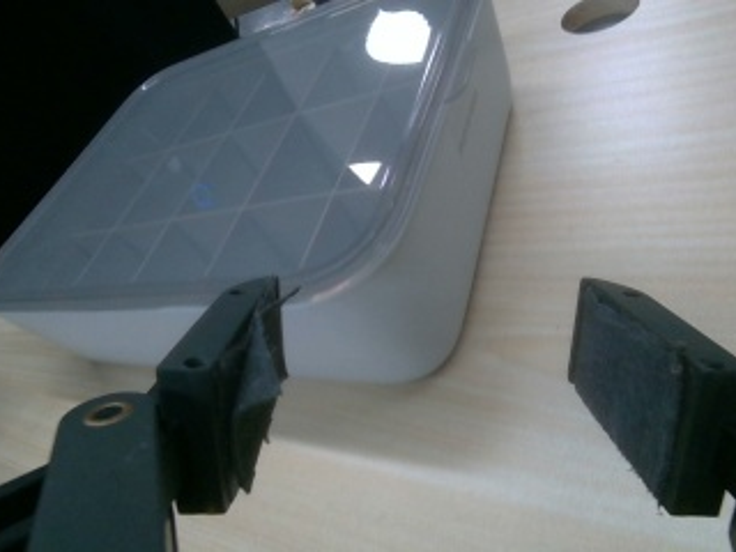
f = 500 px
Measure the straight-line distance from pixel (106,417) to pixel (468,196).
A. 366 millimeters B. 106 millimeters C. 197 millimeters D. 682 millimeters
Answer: C. 197 millimeters
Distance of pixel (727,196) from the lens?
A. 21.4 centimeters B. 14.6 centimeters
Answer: A. 21.4 centimeters
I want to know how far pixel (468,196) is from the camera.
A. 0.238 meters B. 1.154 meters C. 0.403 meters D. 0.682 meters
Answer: A. 0.238 meters
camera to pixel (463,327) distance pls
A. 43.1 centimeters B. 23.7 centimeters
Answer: B. 23.7 centimeters
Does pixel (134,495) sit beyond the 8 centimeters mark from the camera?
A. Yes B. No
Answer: B. No
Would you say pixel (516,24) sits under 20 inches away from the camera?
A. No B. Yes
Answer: B. Yes
